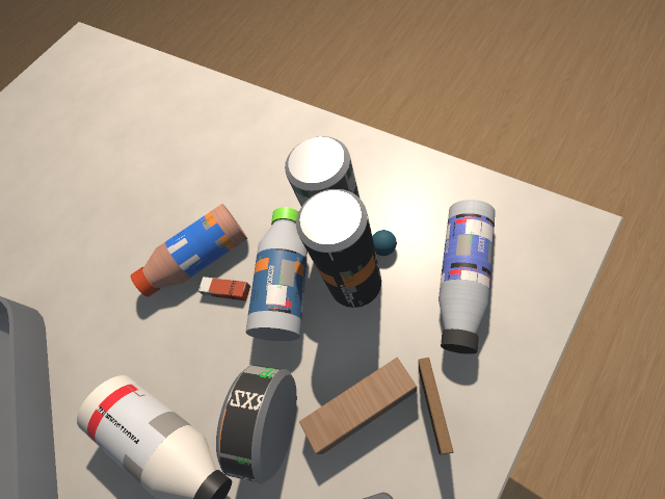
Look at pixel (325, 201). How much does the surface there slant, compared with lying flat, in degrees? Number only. 0
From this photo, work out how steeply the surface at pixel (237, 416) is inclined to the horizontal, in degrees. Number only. 0
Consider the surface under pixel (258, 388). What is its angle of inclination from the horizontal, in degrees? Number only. 31
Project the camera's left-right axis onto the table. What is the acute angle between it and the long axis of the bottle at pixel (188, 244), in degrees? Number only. 34
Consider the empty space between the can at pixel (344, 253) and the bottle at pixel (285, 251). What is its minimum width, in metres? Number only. 0.020
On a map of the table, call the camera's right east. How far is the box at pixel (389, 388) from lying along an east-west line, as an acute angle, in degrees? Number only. 30
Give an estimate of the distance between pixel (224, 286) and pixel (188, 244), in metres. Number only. 0.056
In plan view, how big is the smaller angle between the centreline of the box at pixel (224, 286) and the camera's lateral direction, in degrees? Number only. 11
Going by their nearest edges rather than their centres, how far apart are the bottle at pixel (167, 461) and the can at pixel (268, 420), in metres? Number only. 0.009
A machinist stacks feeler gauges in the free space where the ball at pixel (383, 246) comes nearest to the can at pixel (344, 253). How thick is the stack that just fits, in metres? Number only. 0.008
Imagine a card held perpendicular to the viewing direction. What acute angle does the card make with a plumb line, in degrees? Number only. 62
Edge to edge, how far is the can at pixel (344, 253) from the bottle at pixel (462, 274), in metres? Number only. 0.055
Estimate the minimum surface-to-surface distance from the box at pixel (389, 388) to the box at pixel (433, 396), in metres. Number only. 0.005
